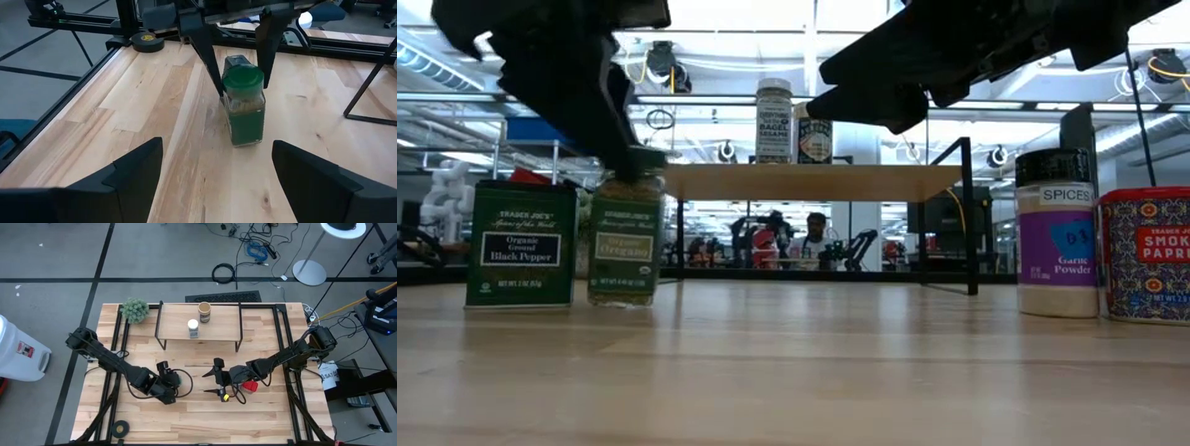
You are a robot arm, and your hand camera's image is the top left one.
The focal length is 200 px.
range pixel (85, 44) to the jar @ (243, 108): 263.3 centimetres
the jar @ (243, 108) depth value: 23.0 centimetres
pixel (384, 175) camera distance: 26.0 centimetres
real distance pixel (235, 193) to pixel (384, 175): 20.1 centimetres
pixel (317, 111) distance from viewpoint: 34.7 centimetres
